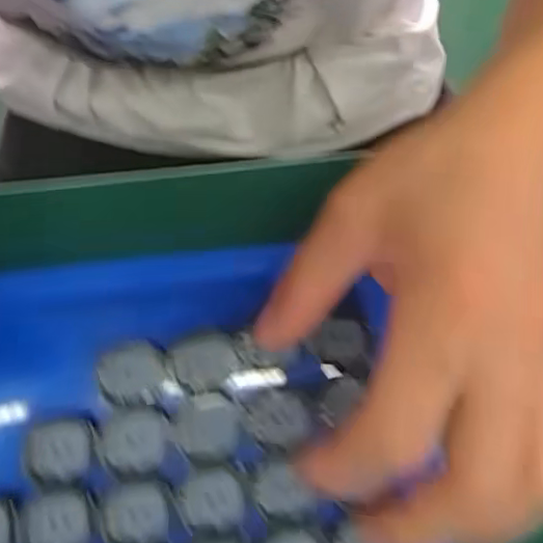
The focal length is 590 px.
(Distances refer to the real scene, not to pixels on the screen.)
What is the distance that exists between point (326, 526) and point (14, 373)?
0.463 ft

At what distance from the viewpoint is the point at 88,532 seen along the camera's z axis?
0.833ft

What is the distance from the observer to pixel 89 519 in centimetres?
25.4

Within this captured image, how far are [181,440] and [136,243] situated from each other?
0.337 feet

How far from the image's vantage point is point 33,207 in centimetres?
28.5

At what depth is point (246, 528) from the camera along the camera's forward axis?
0.257 meters

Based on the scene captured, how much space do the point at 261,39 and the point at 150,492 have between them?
0.224m

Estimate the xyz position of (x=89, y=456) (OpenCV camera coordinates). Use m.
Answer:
(-0.073, 0.071, 0.256)

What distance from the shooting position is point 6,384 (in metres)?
0.255

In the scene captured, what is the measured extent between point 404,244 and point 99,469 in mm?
159

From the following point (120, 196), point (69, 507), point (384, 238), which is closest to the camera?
point (384, 238)

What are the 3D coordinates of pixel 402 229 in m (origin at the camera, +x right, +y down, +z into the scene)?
(0.040, -0.014, 0.180)

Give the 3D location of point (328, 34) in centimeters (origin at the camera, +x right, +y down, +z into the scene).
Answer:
(3.2, -13.5, 31.2)

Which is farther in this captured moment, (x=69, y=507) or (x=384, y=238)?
(x=69, y=507)

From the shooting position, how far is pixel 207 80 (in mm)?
375

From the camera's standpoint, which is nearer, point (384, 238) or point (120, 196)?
point (384, 238)

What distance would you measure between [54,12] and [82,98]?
4.60 inches

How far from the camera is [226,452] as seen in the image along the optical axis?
0.260m

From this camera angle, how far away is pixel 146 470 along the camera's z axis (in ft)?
0.841

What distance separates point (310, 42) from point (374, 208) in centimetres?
17.2

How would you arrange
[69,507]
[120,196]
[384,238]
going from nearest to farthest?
[384,238] → [69,507] → [120,196]

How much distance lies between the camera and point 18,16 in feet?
0.948
